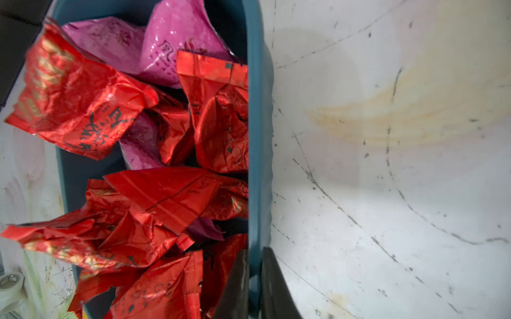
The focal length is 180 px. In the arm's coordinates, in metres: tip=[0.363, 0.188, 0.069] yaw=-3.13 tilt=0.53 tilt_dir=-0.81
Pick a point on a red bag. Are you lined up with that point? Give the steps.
Red bag: pixel (213, 80)
Spot straight below the gripper: (279, 218)
Gap right in the picture ≈ -0.029 m
Gap up in the picture ≈ 0.091 m
Picture right, in the arm's axes = (cos(yaw), sin(yaw)) = (cos(-3.13), sin(-3.13)) = (-1.000, -0.012)
Picture up, in the arm's axes = (-sin(yaw), cos(yaw)) = (0.012, -1.000)
Move = gap right * picture right + gap up * picture up = -0.029 * (-1.000, -0.012) + 0.091 * (0.012, -1.000) = (0.030, -0.091) m
Target = tip + move = (0.363, 0.188) + (0.030, -0.091) = (0.393, 0.097) m
Distance to move = sqrt(0.030^2 + (-0.091)^2) = 0.096 m
Lined up (within 0.02 m)? 0.096 >= 0.02, so no
